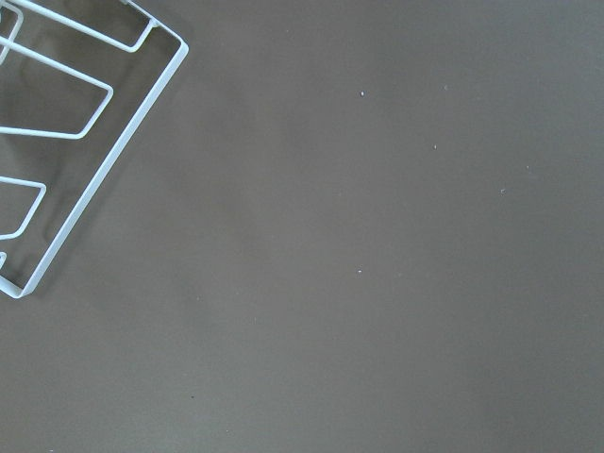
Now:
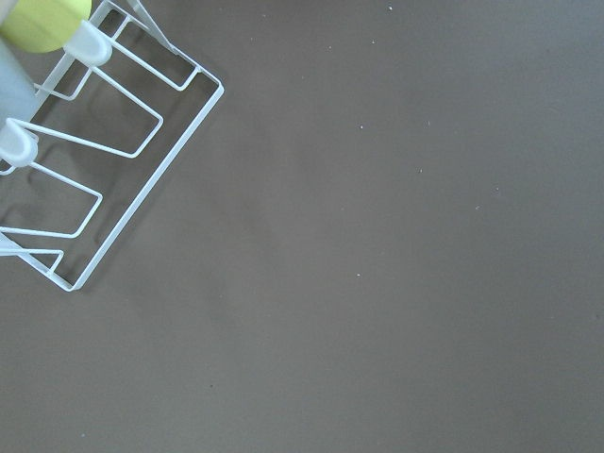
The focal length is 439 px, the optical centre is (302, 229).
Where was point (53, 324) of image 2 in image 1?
[4, 334]
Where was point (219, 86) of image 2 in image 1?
[181, 44]
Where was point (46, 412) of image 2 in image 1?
[7, 430]
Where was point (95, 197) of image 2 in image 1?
[37, 189]
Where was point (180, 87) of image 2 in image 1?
[132, 47]
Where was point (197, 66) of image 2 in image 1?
[152, 19]
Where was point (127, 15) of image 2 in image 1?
out of view
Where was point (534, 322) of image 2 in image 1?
[561, 324]
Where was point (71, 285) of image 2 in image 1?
[20, 289]
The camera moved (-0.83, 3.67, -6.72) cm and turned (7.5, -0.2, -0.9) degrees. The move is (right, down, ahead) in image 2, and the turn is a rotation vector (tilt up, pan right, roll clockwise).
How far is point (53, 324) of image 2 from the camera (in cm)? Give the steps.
Same point in image 1: (4, 334)
Lens distortion: small
With the camera's turn undone = (4, 334) rotated by (-7.5, 0.2, 0.9) degrees = (-8, 392)
Shift in y = 392 − 324 = 68 px
Pixels from centre = 392 − 229 = 163 px
Depth = (focal length × move down − pixels from centre × move ahead) / shift = (439 × 3.67 − 163 × (-6.72)) / 68 = (1611.13 − (-1095.36)) / 68 = 2706.49 / 68 = 39.8 cm
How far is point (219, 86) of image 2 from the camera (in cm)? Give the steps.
Same point in image 1: (181, 44)
Lens distortion: small
With the camera's turn undone = (181, 44) rotated by (-7.5, 0.2, 0.9) degrees = (190, 107)
Shift in x = 190 − 219 = -29 px
Pixels from centre = 190 − 302 = -112 px
Depth = (focal length × move right − pixels from centre × move ahead) / shift = (439 × (-0.83) − (-112) × (-6.72)) / (-29) = (-364.37 − 752.64) / (-29) = -1117.01 / (-29) = 38.5 cm
